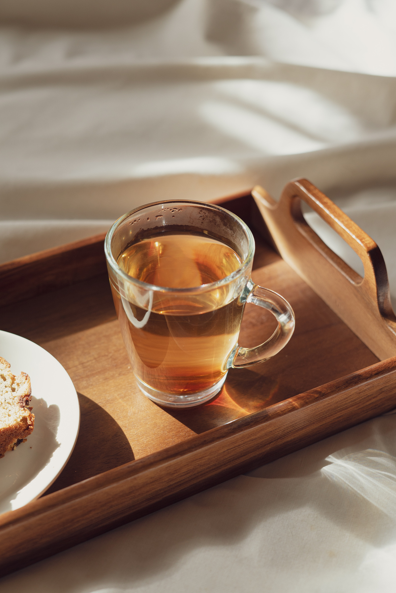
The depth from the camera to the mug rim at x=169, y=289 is 0.42 metres.
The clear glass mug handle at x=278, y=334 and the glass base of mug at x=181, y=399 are 0.07 metres apart.
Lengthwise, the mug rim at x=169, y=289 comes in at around 0.08 metres.
